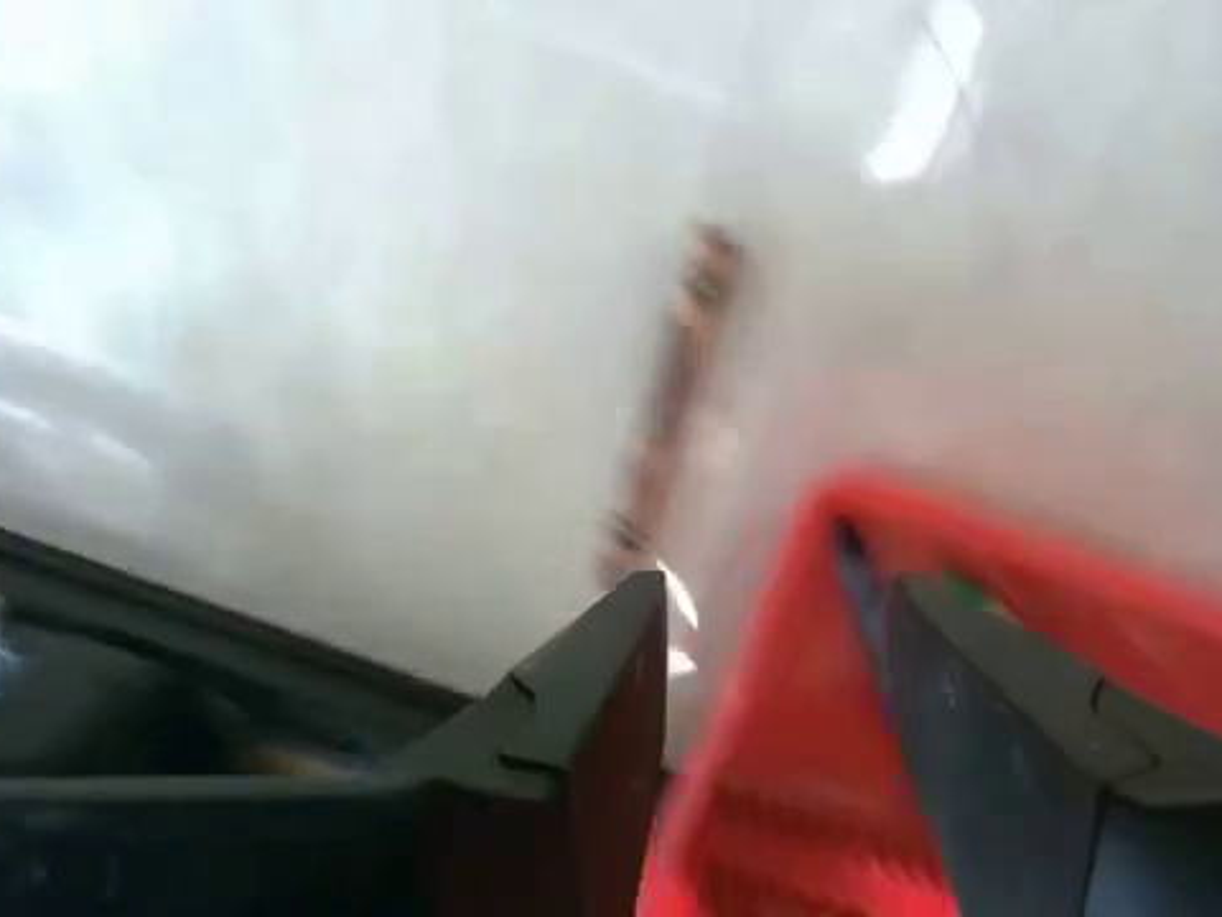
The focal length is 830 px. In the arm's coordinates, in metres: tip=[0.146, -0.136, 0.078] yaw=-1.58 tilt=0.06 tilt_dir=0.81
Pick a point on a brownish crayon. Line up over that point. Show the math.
Brownish crayon: at (678, 383)
Going straight down, the gripper lands at: (764, 426)
Gap right in the picture: about -0.020 m
Gap up in the picture: about 0.010 m
Picture right, in the arm's axes = (cos(yaw), sin(yaw)) = (cos(-1.58), sin(-1.58)) = (-0.009, -1.000)
Picture up, in the arm's axes = (-sin(yaw), cos(yaw)) = (1.000, -0.009)
Move = gap right * picture right + gap up * picture up = -0.020 * (-0.009, -1.000) + 0.010 * (1.000, -0.009) = (0.010, 0.020) m
New position = tip + move = (0.146, -0.136) + (0.010, 0.020) = (0.156, -0.116) m
Distance to move = sqrt(0.010^2 + 0.020^2) = 0.022 m
Lined up before the move (within 0.02 m)? 0.022 >= 0.02, so no
